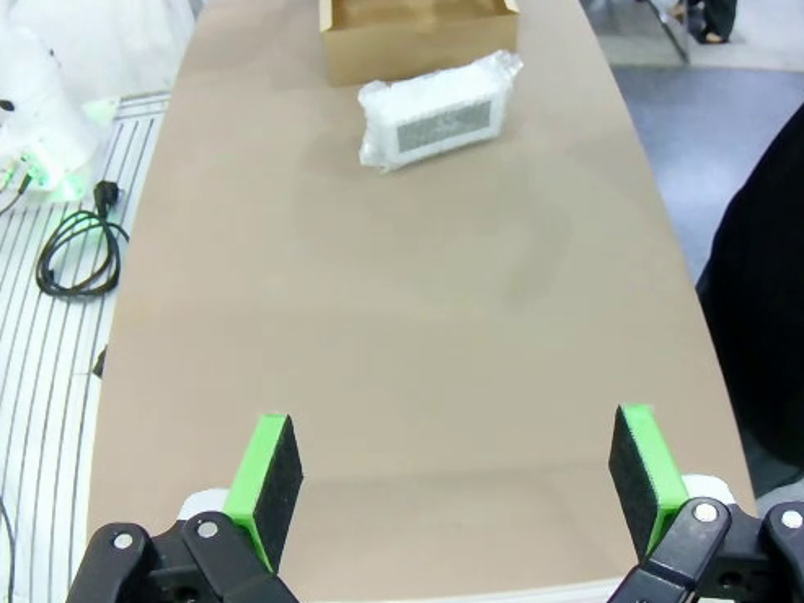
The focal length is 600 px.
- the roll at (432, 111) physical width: 3 inches.
